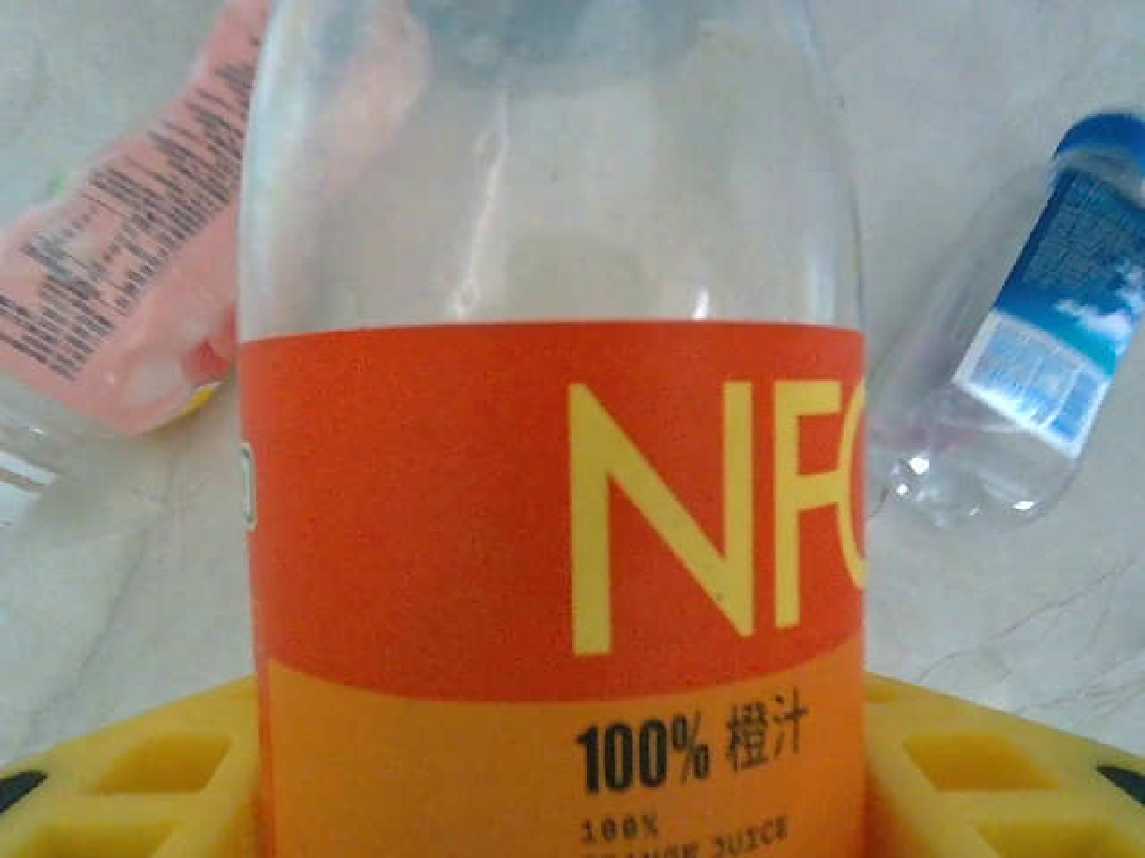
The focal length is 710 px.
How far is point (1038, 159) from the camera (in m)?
0.293
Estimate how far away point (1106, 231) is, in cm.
21.6
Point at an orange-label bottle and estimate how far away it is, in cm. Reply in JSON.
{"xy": [559, 571], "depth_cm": 4.6}
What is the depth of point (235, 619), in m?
0.220
